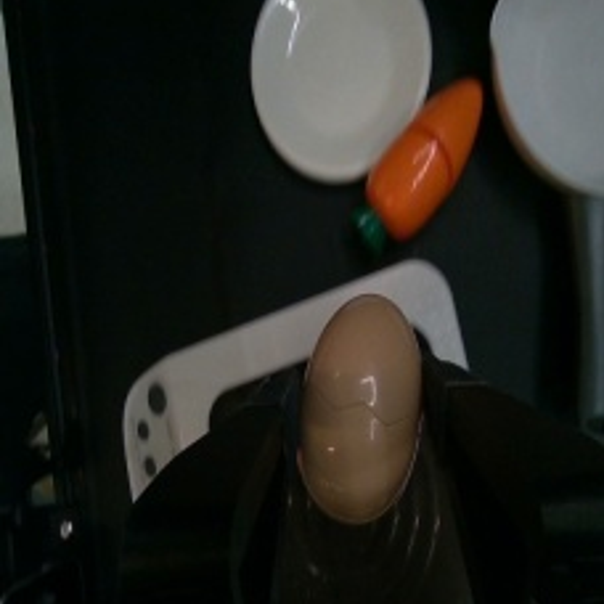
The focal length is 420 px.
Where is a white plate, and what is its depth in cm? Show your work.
Location: (340, 72)
Edge pixels: (252, 88), (427, 88)
Size in pixels = 427 − 252 = 175 px
Physical size ≈ 10.4 cm
Depth = focal length × physical size / size in pixels = 420 × 10.4 / 175 = 25.0 cm
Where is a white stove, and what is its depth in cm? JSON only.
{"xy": [252, 364], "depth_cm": 21.6}
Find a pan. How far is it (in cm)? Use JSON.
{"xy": [597, 88], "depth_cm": 23.2}
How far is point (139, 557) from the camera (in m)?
0.070
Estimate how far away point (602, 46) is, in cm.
23.5
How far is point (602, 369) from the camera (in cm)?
21.2
